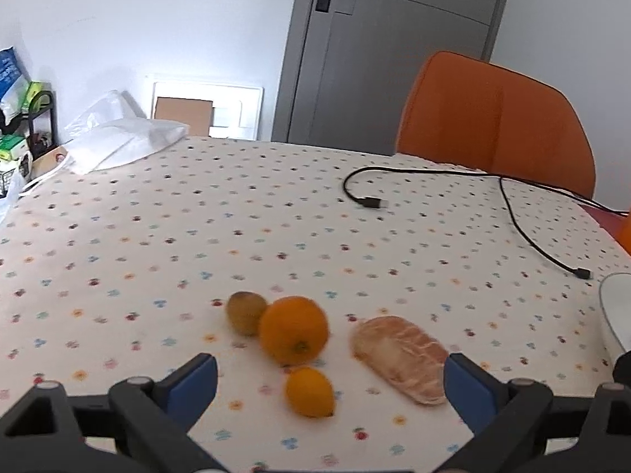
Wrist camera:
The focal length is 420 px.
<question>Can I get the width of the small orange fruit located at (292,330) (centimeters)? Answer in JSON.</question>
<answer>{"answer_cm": 3.9}</answer>
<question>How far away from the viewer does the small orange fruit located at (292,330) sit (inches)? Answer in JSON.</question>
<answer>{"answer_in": 8.6}</answer>
